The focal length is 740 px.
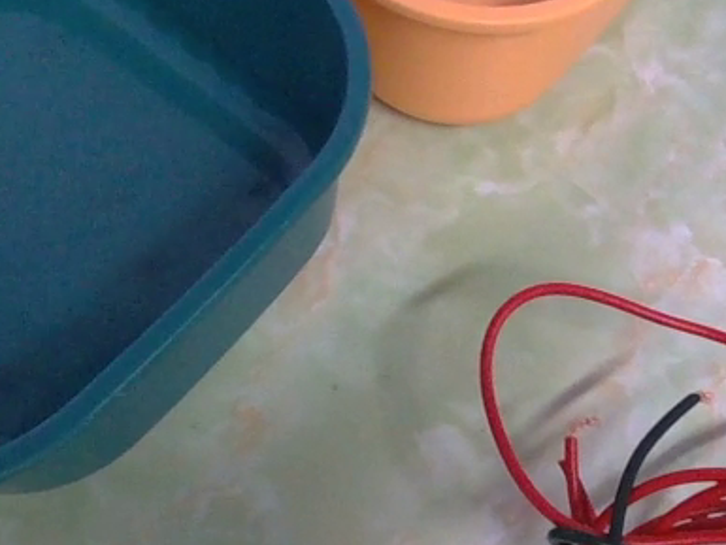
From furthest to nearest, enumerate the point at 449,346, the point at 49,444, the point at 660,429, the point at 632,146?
the point at 632,146
the point at 449,346
the point at 660,429
the point at 49,444

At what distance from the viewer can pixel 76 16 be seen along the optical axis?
26.6 cm

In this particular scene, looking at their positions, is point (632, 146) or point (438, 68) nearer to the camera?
point (438, 68)

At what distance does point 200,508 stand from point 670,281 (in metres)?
0.158

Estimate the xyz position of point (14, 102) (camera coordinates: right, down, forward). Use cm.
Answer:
(-11.2, -5.4, 25.2)

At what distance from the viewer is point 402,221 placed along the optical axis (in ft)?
0.787

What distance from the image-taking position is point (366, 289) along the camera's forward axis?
0.230 metres

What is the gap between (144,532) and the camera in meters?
0.199

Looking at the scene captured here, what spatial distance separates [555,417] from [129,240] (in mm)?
138

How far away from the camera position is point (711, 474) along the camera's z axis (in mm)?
181

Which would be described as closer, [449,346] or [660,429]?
[660,429]

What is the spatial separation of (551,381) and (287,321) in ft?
0.267

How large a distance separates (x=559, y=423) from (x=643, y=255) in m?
0.065

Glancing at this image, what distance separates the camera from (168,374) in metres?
0.176

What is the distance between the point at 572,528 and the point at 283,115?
15.1cm

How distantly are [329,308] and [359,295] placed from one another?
10 millimetres

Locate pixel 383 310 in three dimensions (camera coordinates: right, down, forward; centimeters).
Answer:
(0.7, 1.2, 22.7)

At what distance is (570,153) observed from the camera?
0.251m

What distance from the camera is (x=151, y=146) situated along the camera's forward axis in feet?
0.802

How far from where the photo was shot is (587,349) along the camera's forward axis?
22.2 cm

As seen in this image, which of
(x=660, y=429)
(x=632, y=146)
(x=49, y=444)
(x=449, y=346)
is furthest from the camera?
(x=632, y=146)

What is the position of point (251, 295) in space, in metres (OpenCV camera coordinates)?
(-0.027, 0.006, 0.188)

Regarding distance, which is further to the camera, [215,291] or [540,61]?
[540,61]
